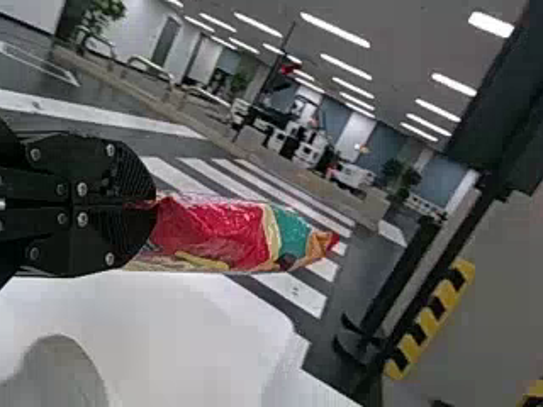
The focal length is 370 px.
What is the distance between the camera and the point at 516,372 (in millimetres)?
1894

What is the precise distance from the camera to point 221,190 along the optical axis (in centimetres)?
399.2

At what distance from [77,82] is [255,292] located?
5.129 metres

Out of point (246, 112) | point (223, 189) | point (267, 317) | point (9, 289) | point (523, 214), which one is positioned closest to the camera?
point (9, 289)

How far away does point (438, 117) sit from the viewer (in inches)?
331.37

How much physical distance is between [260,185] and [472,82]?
3.325m

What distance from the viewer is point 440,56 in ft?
15.939

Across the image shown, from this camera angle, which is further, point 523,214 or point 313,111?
point 313,111

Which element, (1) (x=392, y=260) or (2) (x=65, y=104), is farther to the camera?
(1) (x=392, y=260)

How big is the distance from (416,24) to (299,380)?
4749mm

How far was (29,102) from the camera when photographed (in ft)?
11.685

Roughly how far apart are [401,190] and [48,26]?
10.795 meters

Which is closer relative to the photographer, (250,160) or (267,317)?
(267,317)

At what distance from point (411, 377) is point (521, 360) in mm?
558

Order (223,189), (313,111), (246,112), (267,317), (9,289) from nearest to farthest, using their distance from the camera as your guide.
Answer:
1. (9,289)
2. (267,317)
3. (223,189)
4. (246,112)
5. (313,111)

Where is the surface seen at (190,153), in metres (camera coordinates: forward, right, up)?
(4.977, -1.091, 0.677)

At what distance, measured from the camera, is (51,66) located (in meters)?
5.822

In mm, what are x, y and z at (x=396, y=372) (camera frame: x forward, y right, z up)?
(2086, 707, -960)

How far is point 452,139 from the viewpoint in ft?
4.467

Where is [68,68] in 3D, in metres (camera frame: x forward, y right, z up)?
(6.356, -3.536, 2.354)

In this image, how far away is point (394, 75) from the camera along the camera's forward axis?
675.2 cm

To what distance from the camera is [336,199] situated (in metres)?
7.073

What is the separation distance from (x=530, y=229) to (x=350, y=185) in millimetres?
7213
